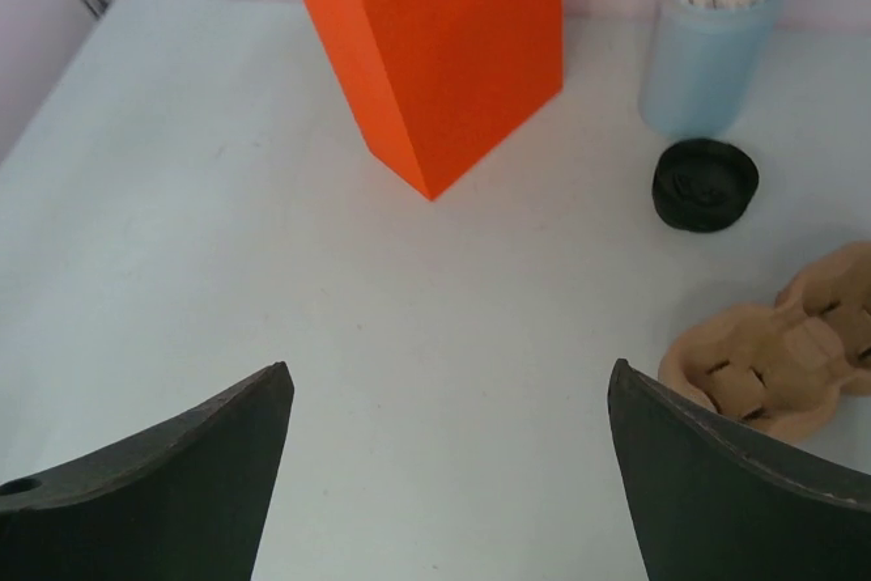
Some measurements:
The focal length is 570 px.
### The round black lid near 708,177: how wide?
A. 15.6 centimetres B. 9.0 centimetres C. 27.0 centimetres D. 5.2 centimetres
B.

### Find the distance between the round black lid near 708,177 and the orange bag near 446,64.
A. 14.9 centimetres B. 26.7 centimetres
B.

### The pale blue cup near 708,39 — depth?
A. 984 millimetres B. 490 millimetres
B.

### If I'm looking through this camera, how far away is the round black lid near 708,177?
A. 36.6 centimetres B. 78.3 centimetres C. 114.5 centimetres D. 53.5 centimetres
D.

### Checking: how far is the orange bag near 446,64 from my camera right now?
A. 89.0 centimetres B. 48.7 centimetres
B.

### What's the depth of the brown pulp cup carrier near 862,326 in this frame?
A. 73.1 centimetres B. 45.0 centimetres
B.

